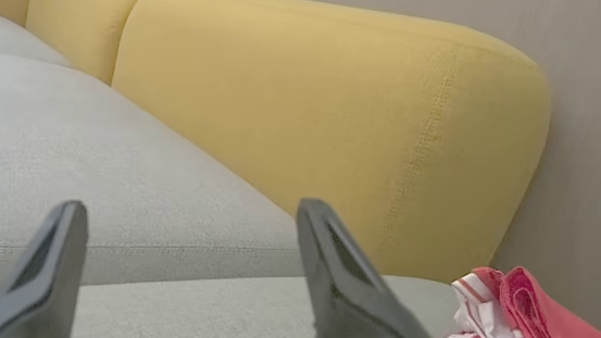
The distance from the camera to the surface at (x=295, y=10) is 103 centimetres.
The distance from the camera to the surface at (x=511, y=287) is 43 centimetres.
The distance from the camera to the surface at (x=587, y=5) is 93 centimetres.
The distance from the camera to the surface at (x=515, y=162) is 87 centimetres.
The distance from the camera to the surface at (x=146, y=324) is 36 centimetres.
